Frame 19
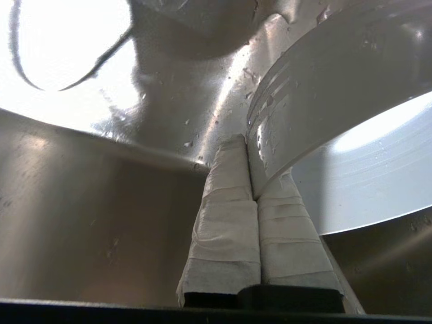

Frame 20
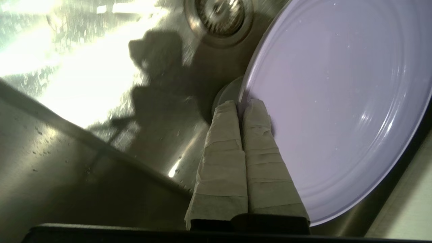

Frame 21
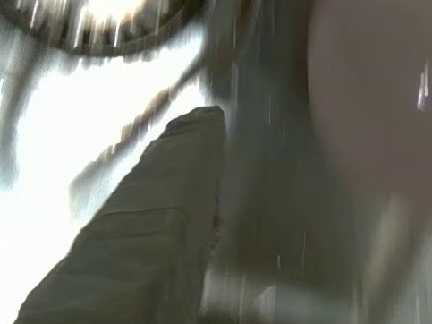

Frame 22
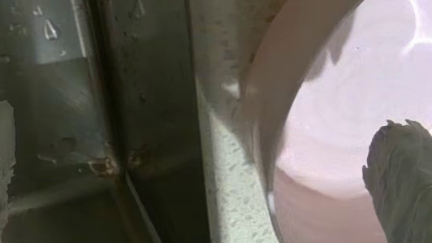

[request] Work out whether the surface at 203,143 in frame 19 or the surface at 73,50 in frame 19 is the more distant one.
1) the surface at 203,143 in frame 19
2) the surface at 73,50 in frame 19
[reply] 1) the surface at 203,143 in frame 19
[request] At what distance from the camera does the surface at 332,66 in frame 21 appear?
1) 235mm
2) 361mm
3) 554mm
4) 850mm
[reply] 1) 235mm
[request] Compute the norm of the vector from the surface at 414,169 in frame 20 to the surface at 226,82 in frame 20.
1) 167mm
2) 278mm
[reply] 2) 278mm
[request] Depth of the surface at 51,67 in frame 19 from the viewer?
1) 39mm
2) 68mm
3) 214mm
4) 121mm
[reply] 3) 214mm
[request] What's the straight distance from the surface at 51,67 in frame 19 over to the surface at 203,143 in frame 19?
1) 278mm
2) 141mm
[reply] 2) 141mm
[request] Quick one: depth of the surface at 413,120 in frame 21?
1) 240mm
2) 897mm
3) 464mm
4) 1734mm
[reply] 1) 240mm
